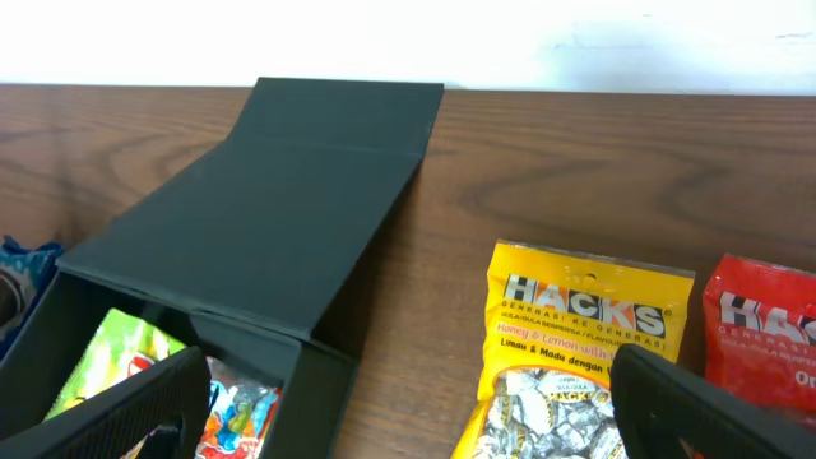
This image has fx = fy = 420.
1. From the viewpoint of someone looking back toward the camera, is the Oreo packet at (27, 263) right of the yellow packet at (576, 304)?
Yes
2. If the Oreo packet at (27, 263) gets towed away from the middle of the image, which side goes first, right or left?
Left
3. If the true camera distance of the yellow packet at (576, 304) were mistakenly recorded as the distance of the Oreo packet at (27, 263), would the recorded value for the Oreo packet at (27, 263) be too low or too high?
Too low
